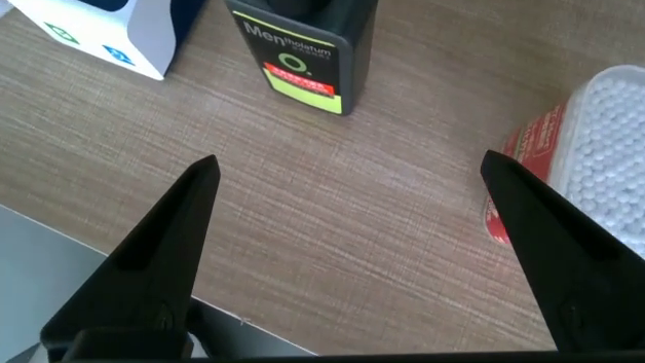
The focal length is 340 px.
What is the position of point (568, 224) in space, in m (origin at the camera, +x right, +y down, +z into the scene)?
(0.061, 0.011, 0.082)

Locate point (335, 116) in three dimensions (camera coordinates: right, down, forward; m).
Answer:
(0.009, -0.046, 0.236)

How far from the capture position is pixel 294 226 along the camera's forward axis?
22.8 centimetres

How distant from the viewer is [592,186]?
0.467 ft

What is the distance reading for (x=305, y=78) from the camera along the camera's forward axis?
0.186 metres

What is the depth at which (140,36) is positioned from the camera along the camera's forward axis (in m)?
0.206

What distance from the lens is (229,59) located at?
9.69 inches

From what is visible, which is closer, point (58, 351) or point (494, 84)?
point (58, 351)

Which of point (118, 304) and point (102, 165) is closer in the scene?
point (118, 304)

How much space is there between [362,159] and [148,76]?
169mm

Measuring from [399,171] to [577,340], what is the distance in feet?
0.521

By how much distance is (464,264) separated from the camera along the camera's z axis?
0.716 ft

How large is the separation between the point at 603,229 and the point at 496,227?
0.127m

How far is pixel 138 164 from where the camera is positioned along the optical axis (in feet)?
0.787

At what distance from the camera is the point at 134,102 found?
0.246m

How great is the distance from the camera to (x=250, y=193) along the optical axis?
0.232 metres

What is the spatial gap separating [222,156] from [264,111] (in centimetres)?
4.4

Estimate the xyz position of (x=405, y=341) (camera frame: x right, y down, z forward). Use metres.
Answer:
(0.053, 0.102, 0.214)

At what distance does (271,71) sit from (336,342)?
0.572 feet

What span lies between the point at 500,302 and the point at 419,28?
0.196 metres
